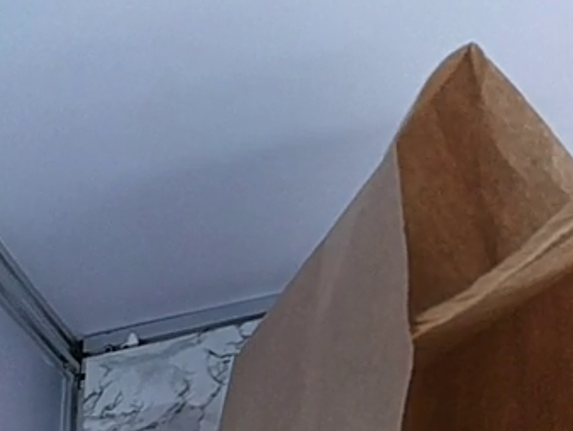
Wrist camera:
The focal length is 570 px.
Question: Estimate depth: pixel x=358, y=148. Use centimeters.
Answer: 52

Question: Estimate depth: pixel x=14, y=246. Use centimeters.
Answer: 55

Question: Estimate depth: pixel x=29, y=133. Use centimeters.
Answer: 47

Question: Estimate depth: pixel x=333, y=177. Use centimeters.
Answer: 54

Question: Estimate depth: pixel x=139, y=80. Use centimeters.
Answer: 45

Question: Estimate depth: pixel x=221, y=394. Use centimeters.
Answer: 55

